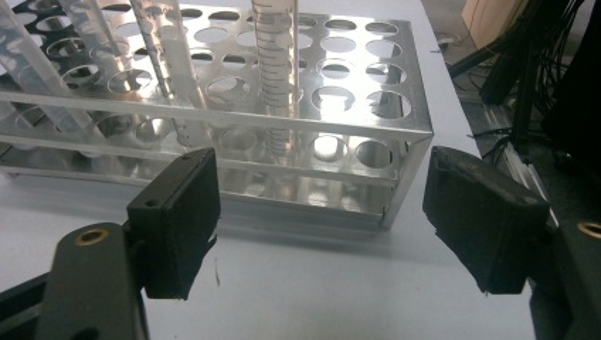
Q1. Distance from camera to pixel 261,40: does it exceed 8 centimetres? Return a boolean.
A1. true

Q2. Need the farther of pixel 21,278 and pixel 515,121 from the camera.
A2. pixel 515,121

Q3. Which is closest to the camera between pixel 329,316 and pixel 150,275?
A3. pixel 150,275

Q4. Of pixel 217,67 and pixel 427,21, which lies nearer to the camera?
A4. pixel 217,67

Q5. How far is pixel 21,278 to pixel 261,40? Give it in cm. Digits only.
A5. 16.9

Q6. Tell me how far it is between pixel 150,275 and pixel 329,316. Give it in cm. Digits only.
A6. 9.8

